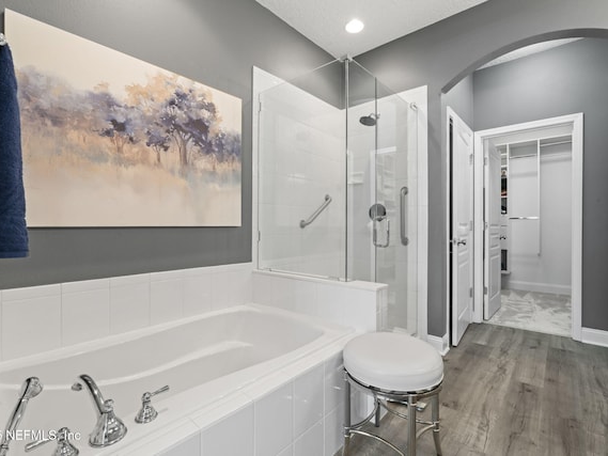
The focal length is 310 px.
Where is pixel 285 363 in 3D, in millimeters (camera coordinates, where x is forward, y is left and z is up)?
(1309, 76, -567)

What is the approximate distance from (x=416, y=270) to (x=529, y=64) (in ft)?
8.52

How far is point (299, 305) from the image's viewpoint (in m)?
2.05

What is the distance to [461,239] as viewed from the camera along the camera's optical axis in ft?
9.75

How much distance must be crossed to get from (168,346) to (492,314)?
3616 mm

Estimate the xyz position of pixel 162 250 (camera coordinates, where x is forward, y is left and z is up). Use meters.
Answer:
(1.85, 0.83, -0.13)

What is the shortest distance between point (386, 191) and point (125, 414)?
2.11m

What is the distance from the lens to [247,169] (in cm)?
233

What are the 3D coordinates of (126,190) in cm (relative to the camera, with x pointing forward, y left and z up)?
(167, 94, 20)

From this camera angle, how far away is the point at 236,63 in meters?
2.25

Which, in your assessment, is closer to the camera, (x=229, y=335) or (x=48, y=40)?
(x=48, y=40)

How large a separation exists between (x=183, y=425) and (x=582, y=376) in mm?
2760

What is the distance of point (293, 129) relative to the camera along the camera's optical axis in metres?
2.61

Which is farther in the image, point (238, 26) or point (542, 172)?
point (542, 172)

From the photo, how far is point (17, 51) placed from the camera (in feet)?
4.39

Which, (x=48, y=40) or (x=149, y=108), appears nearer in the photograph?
(x=48, y=40)

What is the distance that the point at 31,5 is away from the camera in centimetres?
138

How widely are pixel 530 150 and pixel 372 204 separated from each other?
4138mm

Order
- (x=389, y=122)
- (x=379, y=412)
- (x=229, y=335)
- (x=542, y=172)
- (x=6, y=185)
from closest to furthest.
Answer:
1. (x=6, y=185)
2. (x=379, y=412)
3. (x=229, y=335)
4. (x=389, y=122)
5. (x=542, y=172)

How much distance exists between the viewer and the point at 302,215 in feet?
8.62

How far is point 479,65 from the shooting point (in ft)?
8.13

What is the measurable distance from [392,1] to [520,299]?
4.23 metres

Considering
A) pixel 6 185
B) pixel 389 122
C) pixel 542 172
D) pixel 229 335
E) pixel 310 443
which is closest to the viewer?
pixel 6 185
